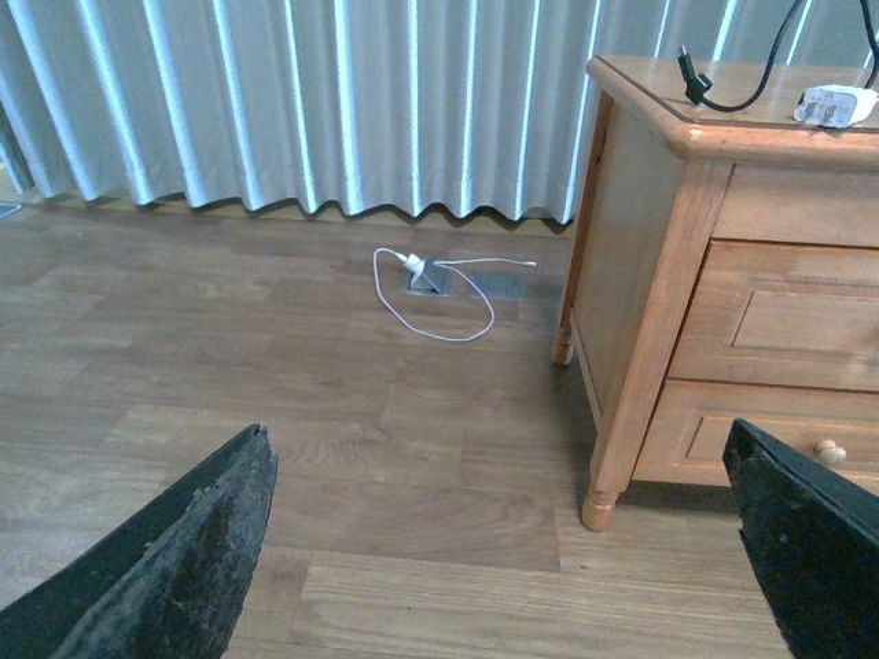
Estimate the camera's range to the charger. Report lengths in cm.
38.6 cm

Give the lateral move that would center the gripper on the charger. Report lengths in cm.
27.1 cm right

